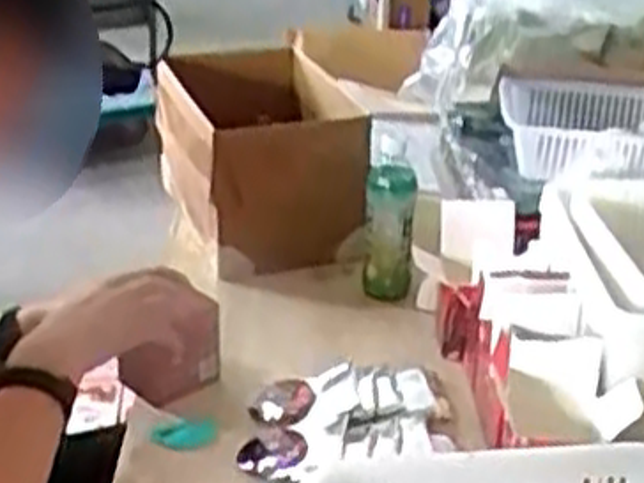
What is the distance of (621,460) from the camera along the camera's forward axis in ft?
2.565

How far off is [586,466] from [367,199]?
2.465 ft

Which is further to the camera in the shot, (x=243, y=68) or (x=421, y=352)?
(x=243, y=68)

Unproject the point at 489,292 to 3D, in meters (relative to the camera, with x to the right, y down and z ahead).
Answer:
(0.182, 0.056, 1.267)

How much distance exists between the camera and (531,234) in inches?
55.48

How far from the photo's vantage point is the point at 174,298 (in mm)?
1278

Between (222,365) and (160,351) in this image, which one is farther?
(222,365)

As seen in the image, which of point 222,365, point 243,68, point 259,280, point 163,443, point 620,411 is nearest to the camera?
point 620,411

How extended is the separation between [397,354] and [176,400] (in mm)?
272

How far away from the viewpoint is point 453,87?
1.853 metres

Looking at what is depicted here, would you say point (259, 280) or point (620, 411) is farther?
point (259, 280)

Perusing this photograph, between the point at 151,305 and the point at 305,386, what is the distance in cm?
18.9

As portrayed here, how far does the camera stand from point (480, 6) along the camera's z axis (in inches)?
66.56

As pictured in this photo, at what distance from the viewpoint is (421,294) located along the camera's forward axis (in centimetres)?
146.4

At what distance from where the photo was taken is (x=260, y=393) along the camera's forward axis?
4.344ft

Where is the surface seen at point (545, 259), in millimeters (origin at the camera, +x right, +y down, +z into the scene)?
(264, 21, 1364)

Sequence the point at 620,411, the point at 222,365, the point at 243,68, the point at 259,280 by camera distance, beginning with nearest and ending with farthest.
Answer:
1. the point at 620,411
2. the point at 222,365
3. the point at 259,280
4. the point at 243,68

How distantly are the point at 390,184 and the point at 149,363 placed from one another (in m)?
0.393

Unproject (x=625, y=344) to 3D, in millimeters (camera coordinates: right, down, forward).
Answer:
(302, 102, 1149)

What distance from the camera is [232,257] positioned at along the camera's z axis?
5.172 feet

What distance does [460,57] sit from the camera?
5.898 feet

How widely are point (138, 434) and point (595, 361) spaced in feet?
1.633

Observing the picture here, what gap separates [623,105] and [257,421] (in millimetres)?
684
